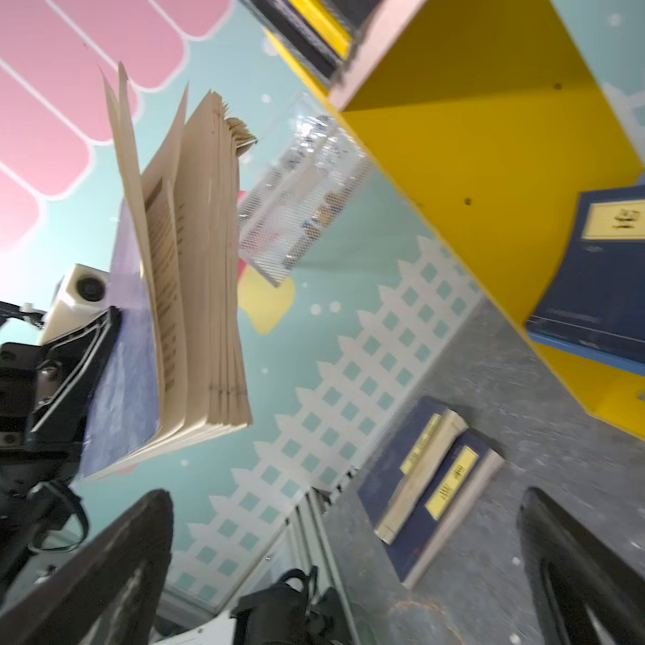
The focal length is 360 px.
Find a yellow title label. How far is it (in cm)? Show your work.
Location: (413, 458)
Edge pixels: (403, 473), (439, 415)
Span in pixels = √((439 − 403)² + (473 − 415)²) = 68 px
Real span ≈ 9.3 cm
Distance from the camera = focal length × real span ÷ span in pixels = 360 × 9.3 ÷ 68 = 49.2 cm
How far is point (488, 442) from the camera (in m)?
0.478
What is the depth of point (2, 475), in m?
0.241
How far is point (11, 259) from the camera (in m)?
0.532
